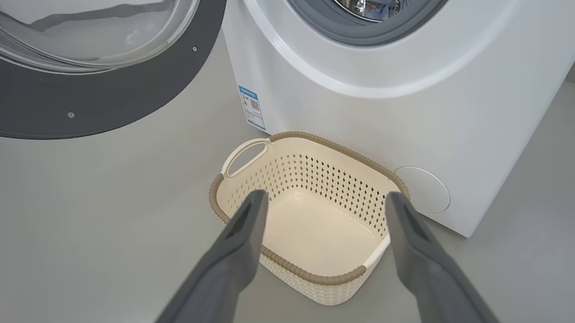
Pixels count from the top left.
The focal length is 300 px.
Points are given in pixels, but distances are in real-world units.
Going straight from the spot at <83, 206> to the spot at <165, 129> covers 26.2 cm.
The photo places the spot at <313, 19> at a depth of 45.3 cm.
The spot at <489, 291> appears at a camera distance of 42.7 cm.
